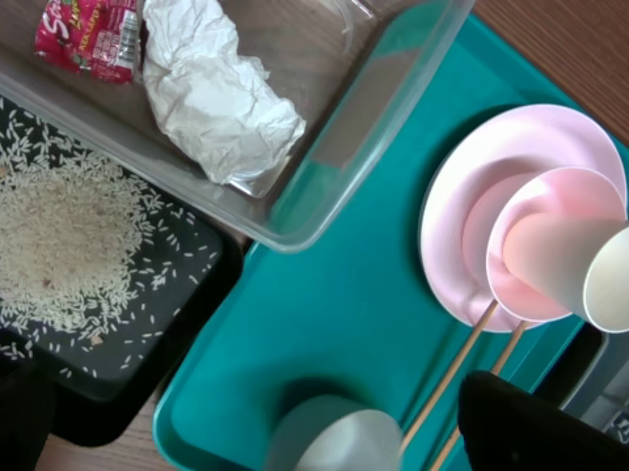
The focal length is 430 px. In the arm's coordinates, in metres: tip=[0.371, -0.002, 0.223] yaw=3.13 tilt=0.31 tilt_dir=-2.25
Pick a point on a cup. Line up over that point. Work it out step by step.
Cup: at (595, 262)
Going straight down, the gripper lands at: (198, 217)
Gap right in the image: about 0.244 m
Gap up in the image: about -0.017 m
Image right, in the arm's axes = (cos(yaw), sin(yaw)) = (cos(3.13), sin(3.13)) = (-1.000, 0.012)
Image up, in the arm's axes = (-sin(yaw), cos(yaw)) = (-0.012, -1.000)
Move = gap right * image right + gap up * image up = 0.244 * (-1.000, 0.012) + (-0.017) * (-0.012, -1.000) = (-0.244, 0.020) m
Goal = tip + move = (0.371, -0.002) + (-0.244, 0.020) = (0.127, 0.018) m
Distance to move = sqrt((-0.244)^2 + 0.020^2) = 0.245 m
Lined up before the move (within 0.02 m)? 0.245 >= 0.02, so no
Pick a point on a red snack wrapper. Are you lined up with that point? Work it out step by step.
Red snack wrapper: at (89, 28)
Going straight down, the gripper lands at: (198, 217)
Gap right in the image: about -0.064 m
Gap up in the image: about 0.121 m
Image right, in the arm's axes = (cos(yaw), sin(yaw)) = (cos(3.13), sin(3.13)) = (-1.000, 0.012)
Image up, in the arm's axes = (-sin(yaw), cos(yaw)) = (-0.012, -1.000)
Move = gap right * image right + gap up * image up = -0.064 * (-1.000, 0.012) + 0.121 * (-0.012, -1.000) = (0.063, -0.122) m
Goal = tip + move = (0.371, -0.002) + (0.063, -0.122) = (0.434, -0.124) m
Distance to move = sqrt(0.063^2 + (-0.122)^2) = 0.137 m
Lined up (within 0.02 m)? 0.137 >= 0.02, so no
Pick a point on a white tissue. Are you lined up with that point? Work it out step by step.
White tissue: at (226, 119)
Going straight down, the gripper lands at: (198, 217)
Gap right in the image: about 0.015 m
Gap up in the image: about 0.067 m
Image right, in the arm's axes = (cos(yaw), sin(yaw)) = (cos(3.13), sin(3.13)) = (-1.000, 0.012)
Image up, in the arm's axes = (-sin(yaw), cos(yaw)) = (-0.012, -1.000)
Move = gap right * image right + gap up * image up = 0.015 * (-1.000, 0.012) + 0.067 * (-0.012, -1.000) = (-0.016, -0.067) m
Goal = tip + move = (0.371, -0.002) + (-0.016, -0.067) = (0.355, -0.069) m
Distance to move = sqrt((-0.016)^2 + (-0.067)^2) = 0.069 m
Lined up (within 0.02 m)? 0.069 >= 0.02, so no
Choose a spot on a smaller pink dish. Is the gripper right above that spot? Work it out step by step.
Smaller pink dish: at (569, 190)
Going straight down, the gripper lands at: (198, 217)
Gap right in the image: about 0.286 m
Gap up in the image: about 0.021 m
Image right, in the arm's axes = (cos(yaw), sin(yaw)) = (cos(3.13), sin(3.13)) = (-1.000, 0.012)
Image up, in the arm's axes = (-sin(yaw), cos(yaw)) = (-0.012, -1.000)
Move = gap right * image right + gap up * image up = 0.286 * (-1.000, 0.012) + 0.021 * (-0.012, -1.000) = (-0.286, -0.018) m
Goal = tip + move = (0.371, -0.002) + (-0.286, -0.018) = (0.085, -0.020) m
Distance to move = sqrt((-0.286)^2 + (-0.018)^2) = 0.287 m
Lined up (within 0.02 m)? 0.287 >= 0.02, so no
